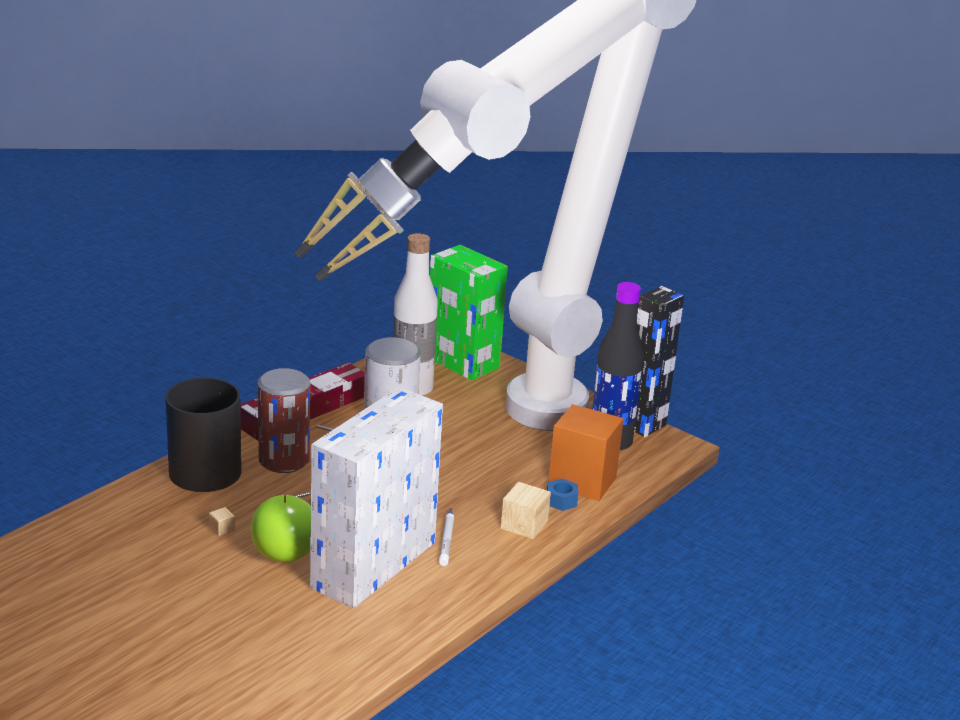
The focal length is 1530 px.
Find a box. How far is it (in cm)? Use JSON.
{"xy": [468, 310], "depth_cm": 216.1}
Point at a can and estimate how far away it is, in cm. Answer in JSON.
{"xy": [284, 420], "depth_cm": 191.9}
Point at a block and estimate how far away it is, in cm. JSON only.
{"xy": [222, 521], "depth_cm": 182.5}
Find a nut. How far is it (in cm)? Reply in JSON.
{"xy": [563, 494], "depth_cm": 192.1}
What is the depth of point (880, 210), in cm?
473.9
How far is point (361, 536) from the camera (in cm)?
168.9
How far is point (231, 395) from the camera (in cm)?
193.2
